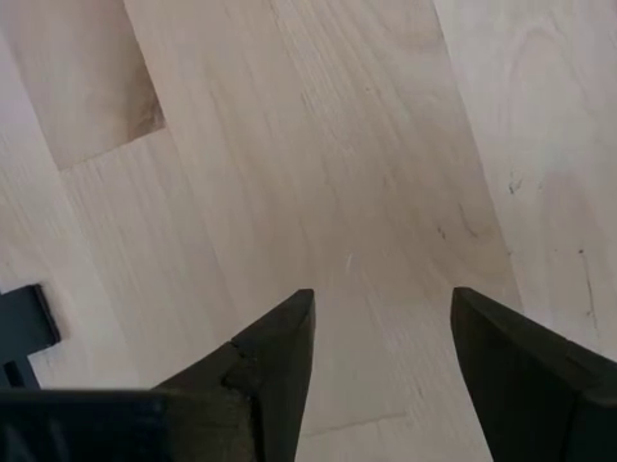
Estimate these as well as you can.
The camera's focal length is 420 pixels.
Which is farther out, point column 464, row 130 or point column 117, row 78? Point column 117, row 78.
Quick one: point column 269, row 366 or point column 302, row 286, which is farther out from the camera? Point column 302, row 286.
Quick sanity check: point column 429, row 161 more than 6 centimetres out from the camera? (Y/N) Y.
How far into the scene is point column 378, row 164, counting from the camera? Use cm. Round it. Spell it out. Thirteen centimetres.
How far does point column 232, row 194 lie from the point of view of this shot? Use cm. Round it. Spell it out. Fourteen centimetres.
